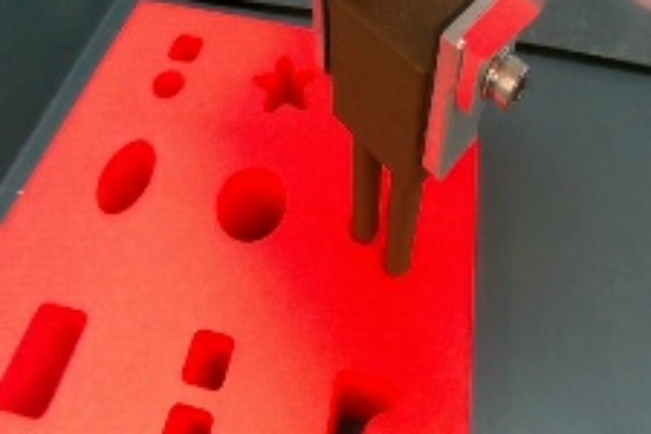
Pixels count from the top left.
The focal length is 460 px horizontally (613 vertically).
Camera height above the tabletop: 239 mm
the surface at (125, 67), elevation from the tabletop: 49 mm
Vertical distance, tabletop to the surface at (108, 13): 0 mm
